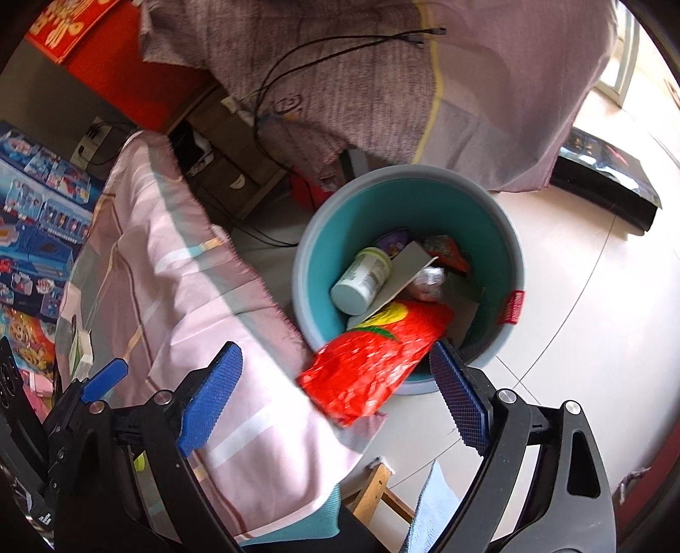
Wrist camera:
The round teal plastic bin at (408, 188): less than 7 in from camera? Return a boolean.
False

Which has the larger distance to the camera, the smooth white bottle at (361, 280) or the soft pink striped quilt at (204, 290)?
My answer is the smooth white bottle.

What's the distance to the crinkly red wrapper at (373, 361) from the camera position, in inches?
Its depth is about 8.3 in.

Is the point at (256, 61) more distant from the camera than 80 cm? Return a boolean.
False

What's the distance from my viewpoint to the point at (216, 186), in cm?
63.1 cm or so.

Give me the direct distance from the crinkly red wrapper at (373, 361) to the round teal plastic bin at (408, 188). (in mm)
Roughly 195 mm.

